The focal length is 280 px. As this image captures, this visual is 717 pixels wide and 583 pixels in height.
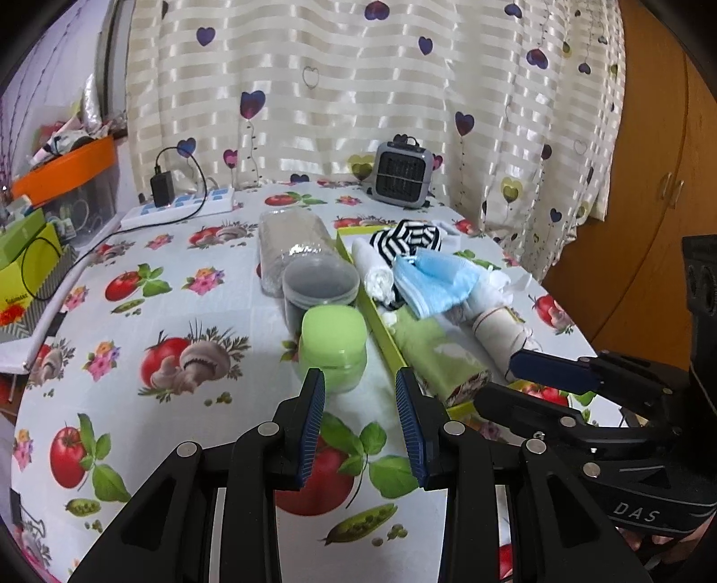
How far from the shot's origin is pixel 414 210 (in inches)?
21.98

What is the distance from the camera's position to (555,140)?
1.963 feet

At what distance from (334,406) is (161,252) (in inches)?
14.31

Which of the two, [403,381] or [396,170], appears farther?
[396,170]

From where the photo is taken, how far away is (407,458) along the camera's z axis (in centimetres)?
18.7

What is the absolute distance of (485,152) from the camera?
54.1cm

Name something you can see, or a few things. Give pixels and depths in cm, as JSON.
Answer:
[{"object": "desk", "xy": [201, 314], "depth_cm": 27.2}]

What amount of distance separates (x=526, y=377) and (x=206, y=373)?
255 mm

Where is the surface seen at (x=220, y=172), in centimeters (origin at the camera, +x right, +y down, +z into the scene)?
(-32.1, -30.8, 53.2)

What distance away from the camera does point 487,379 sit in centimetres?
20.9

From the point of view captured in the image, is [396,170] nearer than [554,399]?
No

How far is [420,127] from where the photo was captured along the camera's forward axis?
570 mm

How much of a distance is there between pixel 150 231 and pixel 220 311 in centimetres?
31.1

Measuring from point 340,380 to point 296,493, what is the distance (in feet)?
0.305

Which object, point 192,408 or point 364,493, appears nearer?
point 364,493

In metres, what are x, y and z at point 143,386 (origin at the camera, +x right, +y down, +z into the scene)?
(-0.203, 0.077, 0.194)

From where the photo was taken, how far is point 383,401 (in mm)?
224

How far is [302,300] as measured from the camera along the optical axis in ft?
0.732
